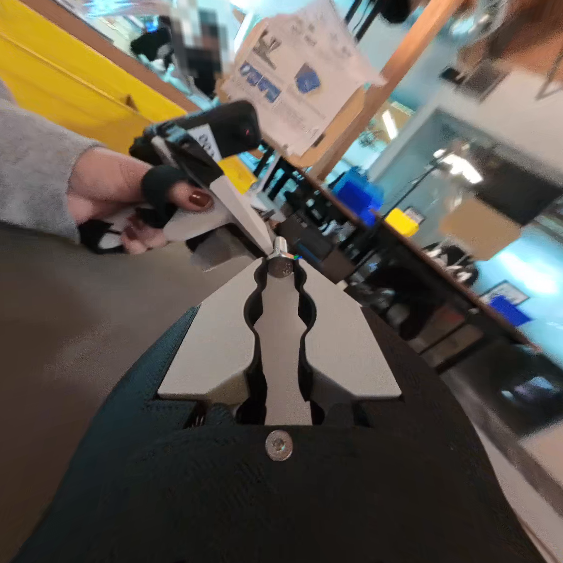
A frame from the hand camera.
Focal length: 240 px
nearer the camera, the silver bolt @ (x=280, y=262) or point (x=21, y=32):
The silver bolt @ (x=280, y=262)
point (x=430, y=103) vs point (x=465, y=161) farther:
Point (x=430, y=103)
point (x=440, y=315) camera range:
2517 mm
